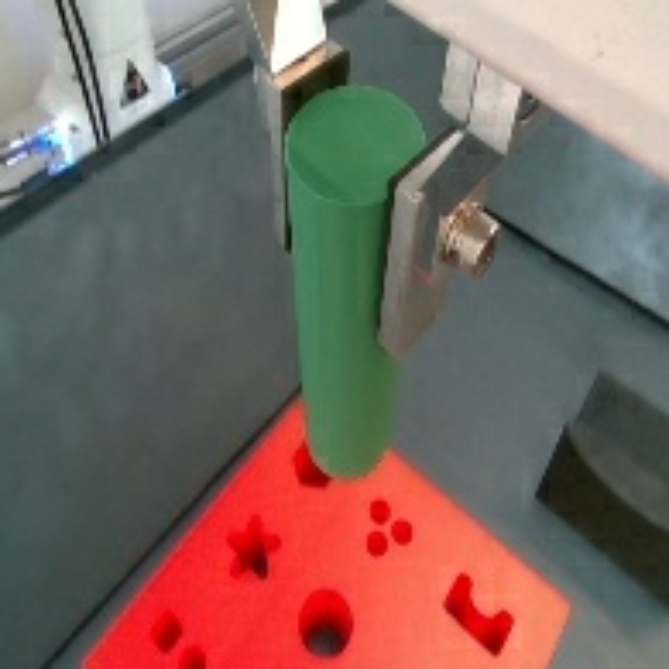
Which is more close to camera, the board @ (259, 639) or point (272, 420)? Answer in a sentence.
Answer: Of the board @ (259, 639) and point (272, 420), the shallower in depth is the board @ (259, 639).
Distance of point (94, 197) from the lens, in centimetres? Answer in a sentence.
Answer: In camera coordinates, point (94, 197) has a depth of 41.6 cm.
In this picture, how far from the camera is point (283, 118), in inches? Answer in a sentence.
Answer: Along the camera's viewing axis, point (283, 118) is 5.2 in out.
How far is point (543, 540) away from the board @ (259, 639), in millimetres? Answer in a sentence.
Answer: The 3D distance between point (543, 540) and the board @ (259, 639) comes to 242 mm.
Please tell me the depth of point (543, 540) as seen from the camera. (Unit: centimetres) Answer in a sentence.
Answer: The distance between the lens and point (543, 540) is 43.7 cm.
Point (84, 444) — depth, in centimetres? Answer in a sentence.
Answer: The z-distance from the camera to point (84, 444) is 39.8 cm.
